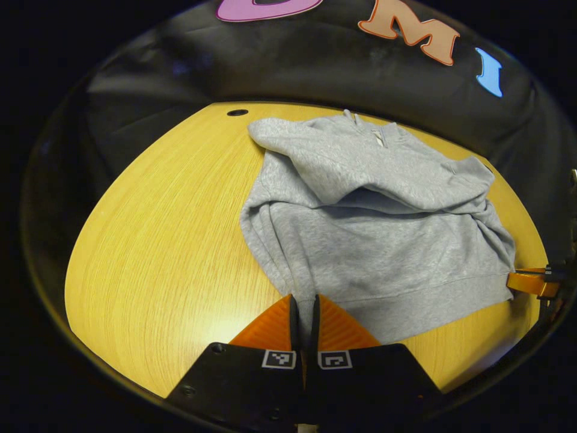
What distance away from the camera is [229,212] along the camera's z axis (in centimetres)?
19.7

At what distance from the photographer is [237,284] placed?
0.149 metres

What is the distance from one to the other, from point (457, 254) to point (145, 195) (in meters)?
0.403

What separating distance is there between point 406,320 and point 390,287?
0.039 m

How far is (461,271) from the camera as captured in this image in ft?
0.462

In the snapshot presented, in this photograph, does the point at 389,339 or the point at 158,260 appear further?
the point at 158,260

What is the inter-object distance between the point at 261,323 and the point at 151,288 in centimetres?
12.1

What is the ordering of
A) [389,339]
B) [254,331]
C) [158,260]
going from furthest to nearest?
1. [158,260]
2. [389,339]
3. [254,331]

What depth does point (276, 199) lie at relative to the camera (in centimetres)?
19.2

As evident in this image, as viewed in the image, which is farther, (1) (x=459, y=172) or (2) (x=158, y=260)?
(1) (x=459, y=172)

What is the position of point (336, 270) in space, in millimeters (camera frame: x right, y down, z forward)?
(40, 52, 151)

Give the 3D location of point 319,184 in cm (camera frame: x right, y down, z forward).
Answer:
(2.9, -3.5, 17.9)

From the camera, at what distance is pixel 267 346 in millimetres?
75

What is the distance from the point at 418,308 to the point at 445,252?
0.085m

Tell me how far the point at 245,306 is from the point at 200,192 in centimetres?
15.6

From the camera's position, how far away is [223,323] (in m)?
0.126

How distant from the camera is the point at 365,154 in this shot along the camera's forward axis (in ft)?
0.815

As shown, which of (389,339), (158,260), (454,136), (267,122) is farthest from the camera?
(454,136)

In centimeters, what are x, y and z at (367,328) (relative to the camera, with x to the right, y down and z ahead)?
(6.0, 10.0, 11.8)

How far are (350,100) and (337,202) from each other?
1.329ft

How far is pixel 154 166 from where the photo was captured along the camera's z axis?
0.250 meters

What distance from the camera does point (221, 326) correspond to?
0.406ft

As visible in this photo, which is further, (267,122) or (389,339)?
(267,122)
